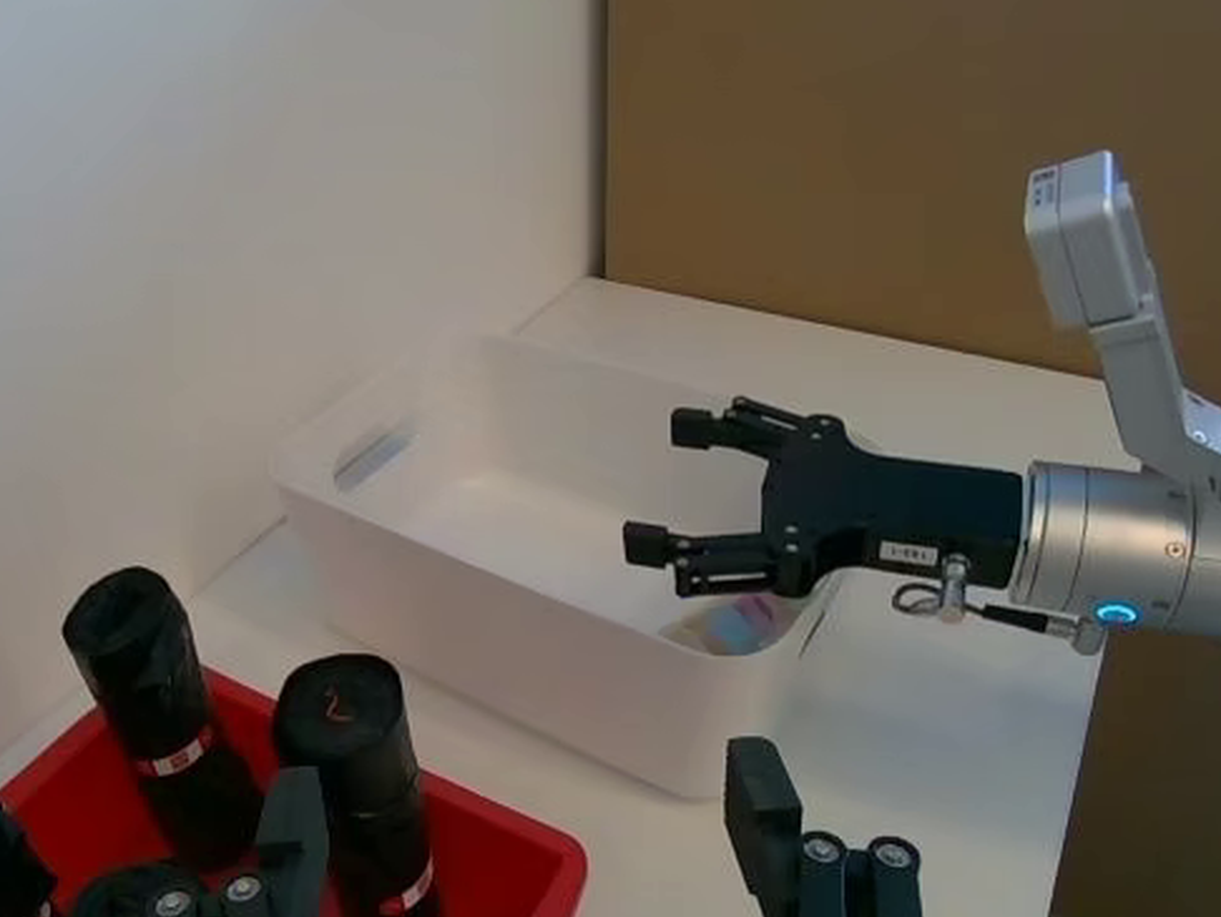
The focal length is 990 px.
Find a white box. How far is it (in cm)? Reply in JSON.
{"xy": [461, 498], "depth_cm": 68.8}
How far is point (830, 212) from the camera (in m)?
0.833
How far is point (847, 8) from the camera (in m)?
0.752
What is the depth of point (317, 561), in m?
0.558
